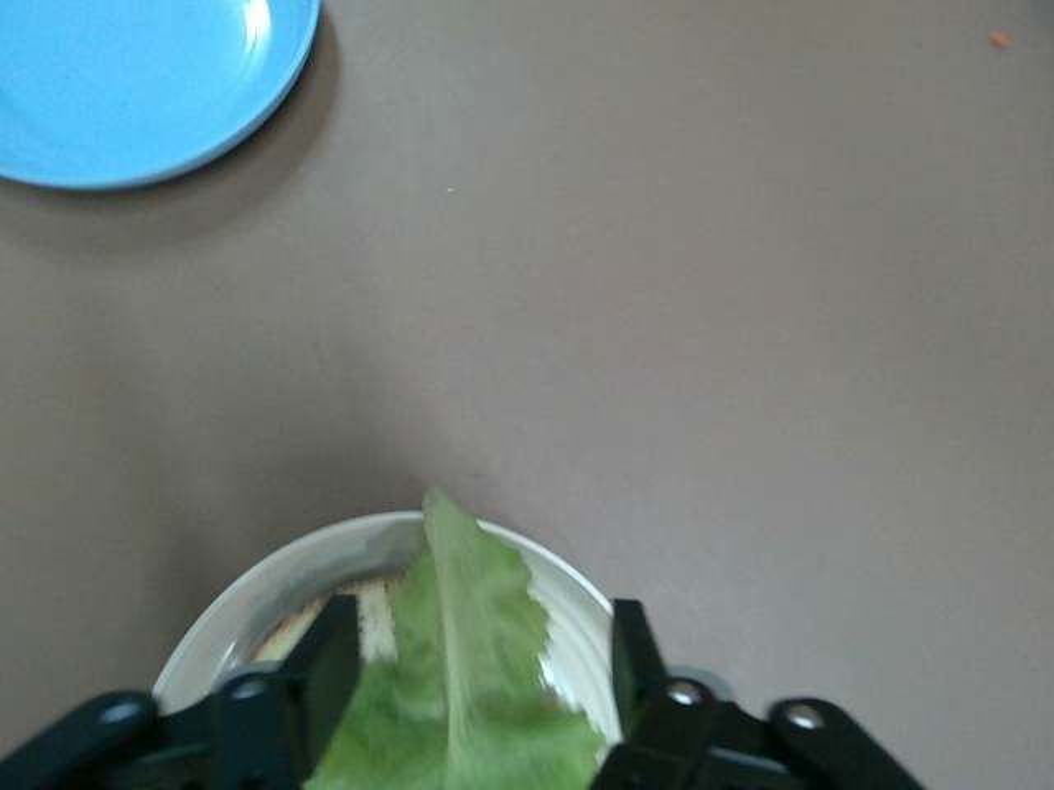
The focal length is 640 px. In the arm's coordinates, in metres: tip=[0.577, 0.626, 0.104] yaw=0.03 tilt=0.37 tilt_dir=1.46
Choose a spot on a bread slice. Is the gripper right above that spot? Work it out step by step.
Bread slice: at (376, 619)
Spot straight below the gripper: (489, 614)
Gap right in the image ≈ -0.043 m
Gap up in the image ≈ -0.005 m
Image right, in the arm's axes = (cos(yaw), sin(yaw)) = (cos(0.03), sin(0.03)) = (1.000, 0.030)
Image up, in the arm's axes = (-sin(yaw), cos(yaw)) = (-0.030, 1.000)
Move = gap right × image right + gap up × image up = -0.043 × (1.000, 0.030) + (-0.005) × (-0.030, 1.000) = (-0.043, -0.006) m
Target = tip + move = (0.577, 0.626) + (-0.043, -0.006) = (0.534, 0.620) m
Length of the move = √((-0.043)² + (-0.006)²) = 0.043 m
Lined up (within 0.02 m)? 0.043 ≥ 0.02, so no
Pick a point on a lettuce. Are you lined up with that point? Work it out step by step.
Lettuce: at (470, 660)
Spot straight below the gripper: (489, 614)
Gap right in the image ≈ -0.006 m
Gap up in the image ≈ -0.014 m
Image right, in the arm's axes = (cos(yaw), sin(yaw)) = (cos(0.03), sin(0.03)) = (1.000, 0.030)
Image up, in the arm's axes = (-sin(yaw), cos(yaw)) = (-0.030, 1.000)
Move = gap right × image right + gap up × image up = -0.006 × (1.000, 0.030) + (-0.014) × (-0.030, 1.000) = (-0.006, -0.014) m
Target = tip + move = (0.577, 0.626) + (-0.006, -0.014) = (0.571, 0.612) m
Length of the move = √((-0.006)² + (-0.014)²) = 0.015 m
Lined up (within 0.02 m)? 0.015 < 0.02, so yes
